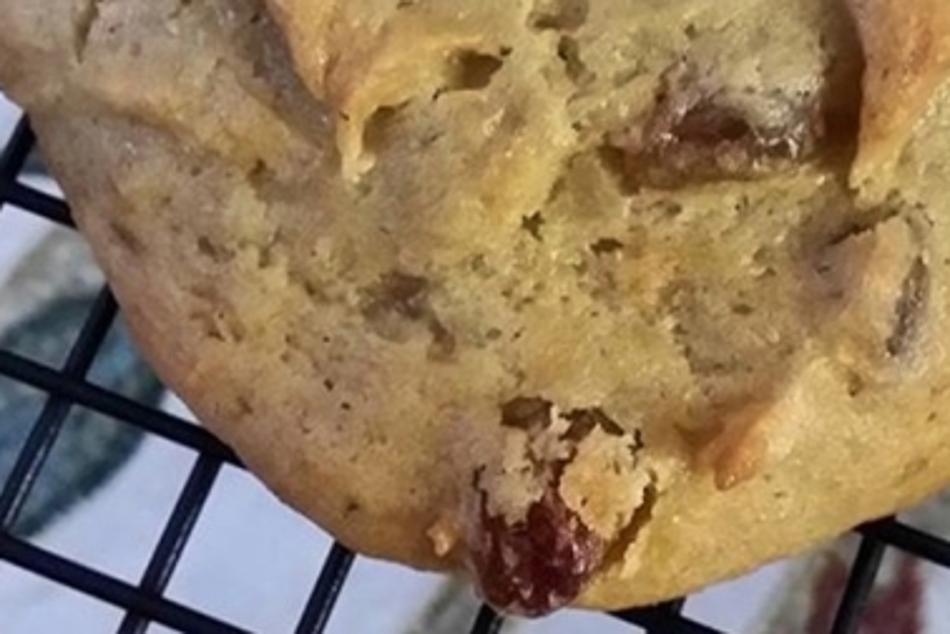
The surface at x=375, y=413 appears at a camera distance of 0.200 m.
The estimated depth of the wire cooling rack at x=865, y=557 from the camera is 0.216 m.
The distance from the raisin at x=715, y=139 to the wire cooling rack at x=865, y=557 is 0.036 m.
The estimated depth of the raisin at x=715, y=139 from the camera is 0.194 m.
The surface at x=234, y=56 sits 0.199 m from the camera.
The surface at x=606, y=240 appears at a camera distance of 0.197 m.
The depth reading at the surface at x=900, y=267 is 0.196 m.
